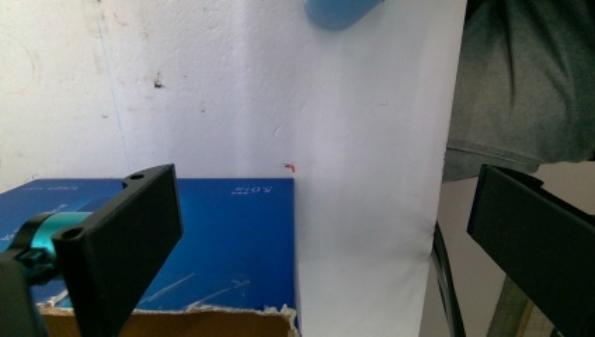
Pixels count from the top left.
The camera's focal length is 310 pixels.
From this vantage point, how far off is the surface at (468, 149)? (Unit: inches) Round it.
about 13 in

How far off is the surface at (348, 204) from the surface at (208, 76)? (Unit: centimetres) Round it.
about 17 cm

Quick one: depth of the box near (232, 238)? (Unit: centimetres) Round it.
about 19 cm

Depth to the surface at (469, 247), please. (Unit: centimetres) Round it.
about 108 cm

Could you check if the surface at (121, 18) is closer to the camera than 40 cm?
yes

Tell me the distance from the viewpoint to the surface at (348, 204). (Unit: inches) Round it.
about 12 in

